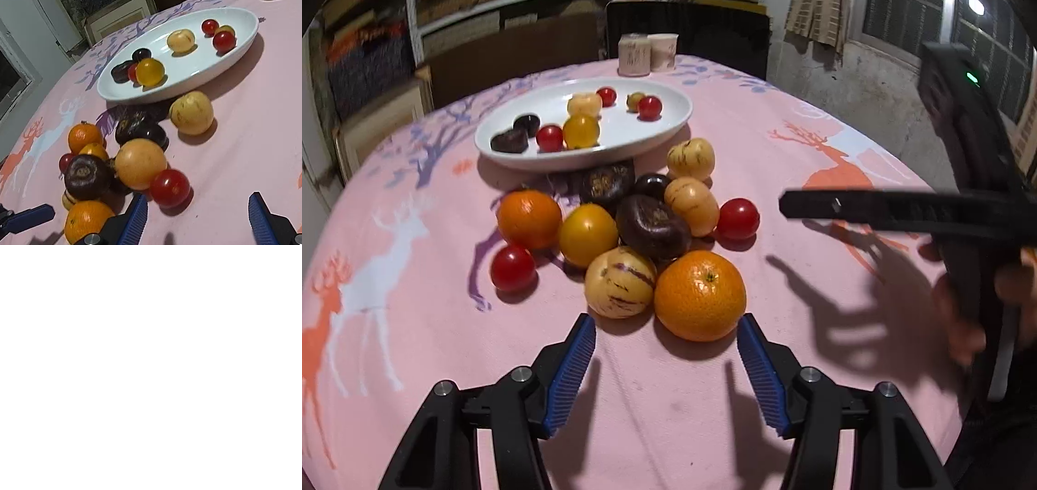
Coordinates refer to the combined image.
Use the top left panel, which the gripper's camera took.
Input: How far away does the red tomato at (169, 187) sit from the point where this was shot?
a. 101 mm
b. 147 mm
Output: b
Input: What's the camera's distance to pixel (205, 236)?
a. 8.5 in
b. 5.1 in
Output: b
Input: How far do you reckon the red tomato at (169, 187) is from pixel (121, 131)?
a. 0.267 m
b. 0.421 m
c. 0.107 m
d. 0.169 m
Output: c
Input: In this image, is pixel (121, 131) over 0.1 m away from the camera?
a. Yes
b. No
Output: a
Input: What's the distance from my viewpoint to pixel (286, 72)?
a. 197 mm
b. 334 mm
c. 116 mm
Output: a
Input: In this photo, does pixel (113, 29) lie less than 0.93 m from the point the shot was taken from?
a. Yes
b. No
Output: b
